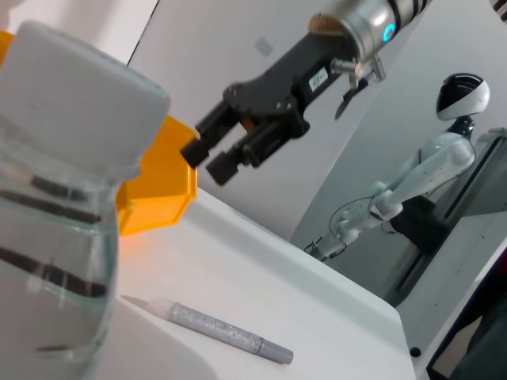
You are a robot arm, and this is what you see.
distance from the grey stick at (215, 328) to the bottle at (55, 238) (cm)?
In the real scene, the grey stick at (215, 328) and the bottle at (55, 238) are separated by 31.5 cm, point to point.
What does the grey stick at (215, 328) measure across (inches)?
The real width of the grey stick at (215, 328) is roughly 0.7 in.
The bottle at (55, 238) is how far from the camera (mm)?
The range from the camera to the bottle at (55, 238) is 96 mm.
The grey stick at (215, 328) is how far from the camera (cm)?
The camera is separated from the grey stick at (215, 328) by 39.3 cm.
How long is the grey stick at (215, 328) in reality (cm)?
Along its longest axis, the grey stick at (215, 328) measures 14.2 cm.
